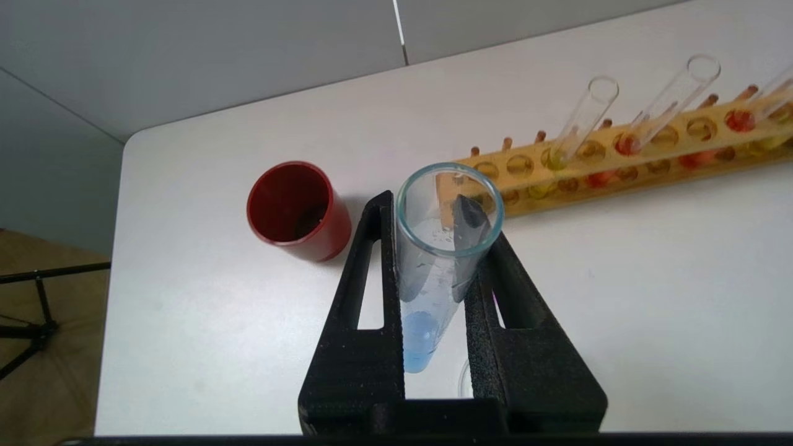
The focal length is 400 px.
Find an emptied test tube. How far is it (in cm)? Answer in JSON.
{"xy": [700, 73], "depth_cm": 24.0}
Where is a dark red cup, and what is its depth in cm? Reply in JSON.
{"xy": [298, 217], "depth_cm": 45.0}
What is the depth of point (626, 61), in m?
0.456
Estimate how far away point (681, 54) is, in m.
0.447
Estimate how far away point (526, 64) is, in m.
0.475
